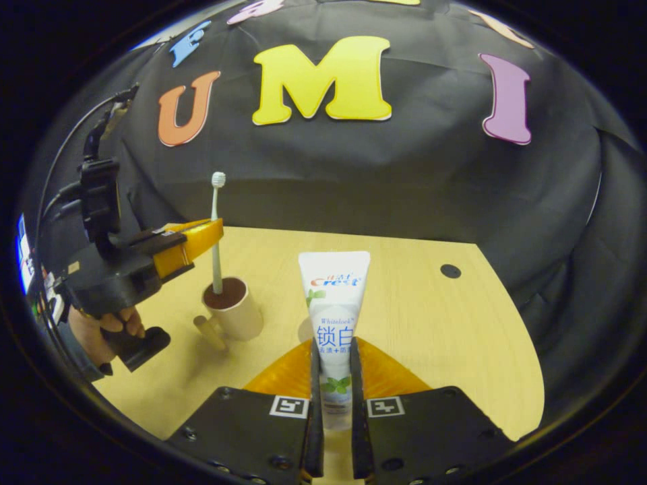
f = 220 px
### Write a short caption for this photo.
A gripper holds up a tube of Crest toothpaste while another gripper reaches for a toothbrush in a mug.

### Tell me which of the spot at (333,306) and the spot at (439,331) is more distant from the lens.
the spot at (439,331)

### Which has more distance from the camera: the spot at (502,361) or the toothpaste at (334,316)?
the spot at (502,361)

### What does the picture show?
Two grippers work over a light wooden table, one with a white toothpaste tube and the other at a toothbrush standing in a mug, with colourful letters on a black cloth behind.

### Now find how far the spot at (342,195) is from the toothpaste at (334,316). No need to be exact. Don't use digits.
forty-eight centimetres

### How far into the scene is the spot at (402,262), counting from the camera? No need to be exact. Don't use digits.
fifty-two centimetres

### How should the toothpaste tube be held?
Grip it gently but firmly by its lower part so it stays upright without being squeezed hard.

